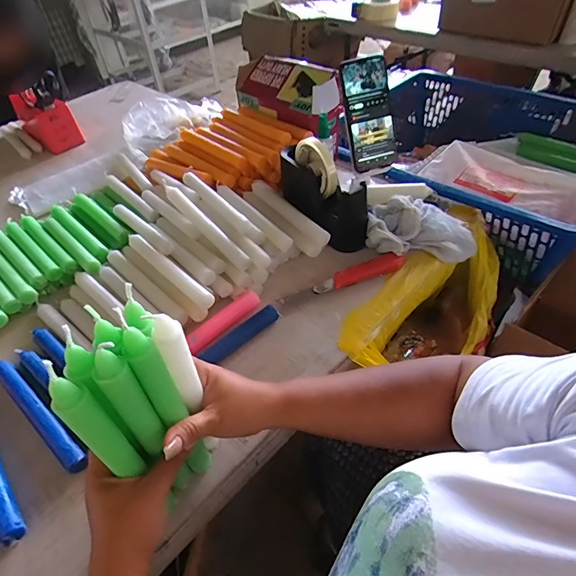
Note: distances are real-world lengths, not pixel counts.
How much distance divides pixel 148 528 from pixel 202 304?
0.25 m

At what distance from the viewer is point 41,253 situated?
63.3cm

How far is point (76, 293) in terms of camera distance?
59.0 centimetres

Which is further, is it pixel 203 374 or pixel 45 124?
pixel 45 124

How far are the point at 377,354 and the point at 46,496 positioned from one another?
1.305 feet

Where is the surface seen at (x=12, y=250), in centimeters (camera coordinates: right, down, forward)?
(-44.6, -6.1, 64.8)

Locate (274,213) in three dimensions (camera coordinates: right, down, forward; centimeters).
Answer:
(-2.1, -11.7, 63.4)

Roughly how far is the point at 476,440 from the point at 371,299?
0.826 ft

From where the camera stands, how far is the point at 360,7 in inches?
60.39

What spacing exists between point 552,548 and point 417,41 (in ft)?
6.06

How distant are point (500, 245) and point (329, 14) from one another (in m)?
1.41

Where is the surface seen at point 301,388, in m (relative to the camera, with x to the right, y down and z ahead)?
(0.013, 0.096, 0.384)

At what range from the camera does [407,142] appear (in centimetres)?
118.6

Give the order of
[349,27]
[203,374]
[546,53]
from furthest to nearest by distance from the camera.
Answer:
[349,27] > [546,53] > [203,374]

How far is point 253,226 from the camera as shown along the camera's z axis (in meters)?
0.59

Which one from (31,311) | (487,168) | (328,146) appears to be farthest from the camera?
(487,168)

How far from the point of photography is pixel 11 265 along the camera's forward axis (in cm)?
61.6

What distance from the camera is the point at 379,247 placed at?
0.59 metres

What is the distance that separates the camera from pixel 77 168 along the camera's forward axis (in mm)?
870

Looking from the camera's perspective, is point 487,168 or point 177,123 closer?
point 487,168

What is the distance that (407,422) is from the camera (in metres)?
0.38

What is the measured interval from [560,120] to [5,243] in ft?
3.48

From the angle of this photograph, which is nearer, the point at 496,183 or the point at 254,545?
the point at 496,183
